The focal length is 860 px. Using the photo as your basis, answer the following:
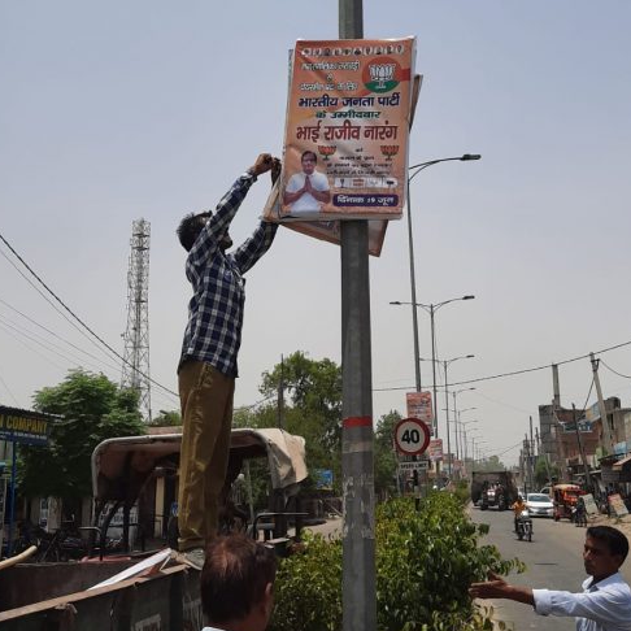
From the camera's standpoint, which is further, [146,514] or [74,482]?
[74,482]

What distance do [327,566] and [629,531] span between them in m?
31.5

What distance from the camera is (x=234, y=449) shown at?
25.8ft

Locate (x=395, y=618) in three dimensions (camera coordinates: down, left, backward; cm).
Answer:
(201, -53, -572)

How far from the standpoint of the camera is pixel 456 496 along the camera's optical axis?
13.4 metres

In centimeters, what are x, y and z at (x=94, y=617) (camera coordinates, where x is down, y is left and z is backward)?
(108, 79, -314)

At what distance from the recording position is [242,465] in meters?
8.41

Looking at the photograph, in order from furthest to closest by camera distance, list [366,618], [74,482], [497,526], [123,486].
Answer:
1. [497,526]
2. [74,482]
3. [123,486]
4. [366,618]

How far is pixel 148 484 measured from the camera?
26.8 feet

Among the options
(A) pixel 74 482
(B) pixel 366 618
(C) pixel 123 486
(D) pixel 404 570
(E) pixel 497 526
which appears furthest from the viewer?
(E) pixel 497 526

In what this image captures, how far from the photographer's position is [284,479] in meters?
6.83

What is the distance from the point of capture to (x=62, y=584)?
4.68m

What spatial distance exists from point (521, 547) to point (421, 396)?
775 centimetres

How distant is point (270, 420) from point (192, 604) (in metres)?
62.1

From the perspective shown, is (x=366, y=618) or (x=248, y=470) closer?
(x=366, y=618)

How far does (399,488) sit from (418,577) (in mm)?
22686

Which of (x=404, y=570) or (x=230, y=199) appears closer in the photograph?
(x=230, y=199)

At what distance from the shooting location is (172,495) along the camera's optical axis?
8703 mm

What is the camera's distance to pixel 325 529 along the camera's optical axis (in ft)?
143

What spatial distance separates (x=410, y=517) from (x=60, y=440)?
23885 millimetres

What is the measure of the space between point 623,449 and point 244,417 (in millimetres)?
28112

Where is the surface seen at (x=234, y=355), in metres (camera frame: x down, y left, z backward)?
(0.23, 0.47, -5.06)

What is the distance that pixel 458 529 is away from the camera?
6.32 m
